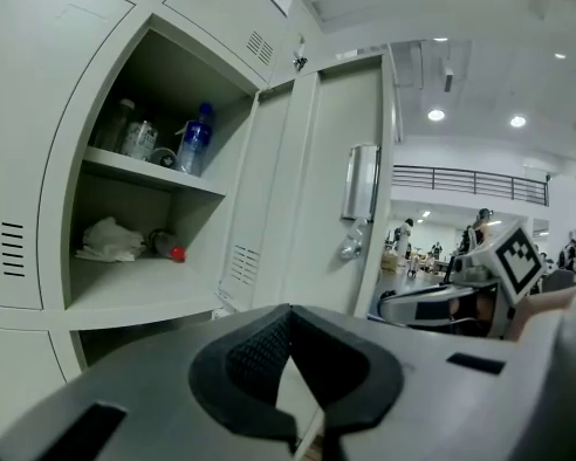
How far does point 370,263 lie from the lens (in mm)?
172

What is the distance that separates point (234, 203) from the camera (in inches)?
12.32

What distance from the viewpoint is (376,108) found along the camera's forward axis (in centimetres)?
17.7

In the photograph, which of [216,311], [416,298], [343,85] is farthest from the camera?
[216,311]

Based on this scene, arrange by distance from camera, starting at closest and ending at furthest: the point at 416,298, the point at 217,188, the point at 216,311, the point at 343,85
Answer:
1. the point at 416,298
2. the point at 343,85
3. the point at 216,311
4. the point at 217,188

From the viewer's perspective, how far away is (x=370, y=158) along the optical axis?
0.179m

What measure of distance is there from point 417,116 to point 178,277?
7.415 metres

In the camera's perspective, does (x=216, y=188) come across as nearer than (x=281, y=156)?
No

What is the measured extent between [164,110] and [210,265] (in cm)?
48.5

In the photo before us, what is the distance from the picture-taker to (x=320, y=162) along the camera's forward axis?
222 mm

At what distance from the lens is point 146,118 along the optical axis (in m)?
0.300

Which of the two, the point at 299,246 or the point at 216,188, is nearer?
the point at 299,246

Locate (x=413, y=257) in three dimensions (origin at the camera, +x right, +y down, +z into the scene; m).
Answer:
(3.566, 0.827, 4.412)

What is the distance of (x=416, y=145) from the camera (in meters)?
5.461

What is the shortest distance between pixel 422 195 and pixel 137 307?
728.5 centimetres

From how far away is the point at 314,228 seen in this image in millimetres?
220

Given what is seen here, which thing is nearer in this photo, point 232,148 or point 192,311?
point 192,311

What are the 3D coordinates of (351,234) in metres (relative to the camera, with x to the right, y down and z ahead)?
(0.067, 0.005, 0.181)

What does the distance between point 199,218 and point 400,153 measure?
25.350 feet

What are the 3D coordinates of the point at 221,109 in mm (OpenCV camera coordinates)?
(-186, -336, 413)

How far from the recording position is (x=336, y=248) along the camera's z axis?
0.199 meters

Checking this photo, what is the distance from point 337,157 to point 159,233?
539mm

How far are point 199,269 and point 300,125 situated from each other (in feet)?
1.228
